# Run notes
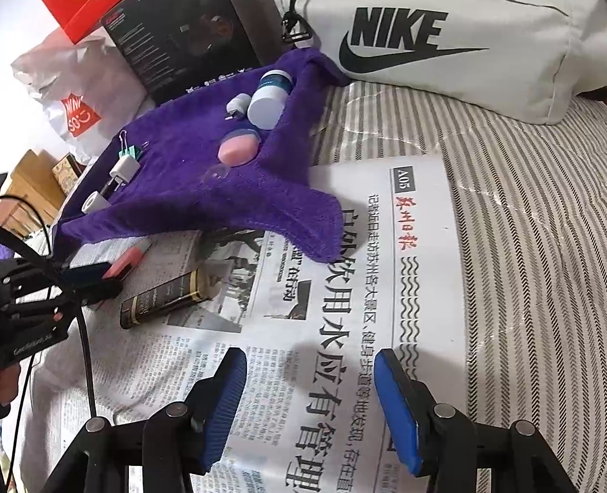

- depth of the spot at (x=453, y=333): 11 cm.
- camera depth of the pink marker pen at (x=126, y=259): 21 cm.
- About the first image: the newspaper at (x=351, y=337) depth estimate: 13 cm.
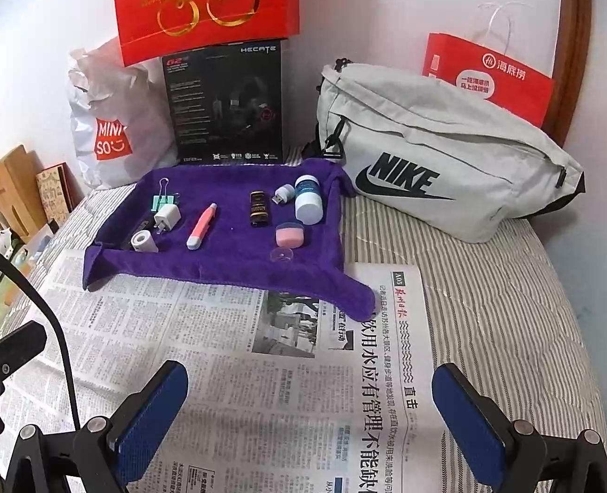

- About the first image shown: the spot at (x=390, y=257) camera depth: 14 cm.
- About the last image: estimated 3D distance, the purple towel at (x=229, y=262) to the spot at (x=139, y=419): 23 cm.
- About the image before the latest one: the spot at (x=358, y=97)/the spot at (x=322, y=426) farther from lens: The spot at (x=358, y=97).
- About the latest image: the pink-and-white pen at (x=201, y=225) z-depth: 37 cm.
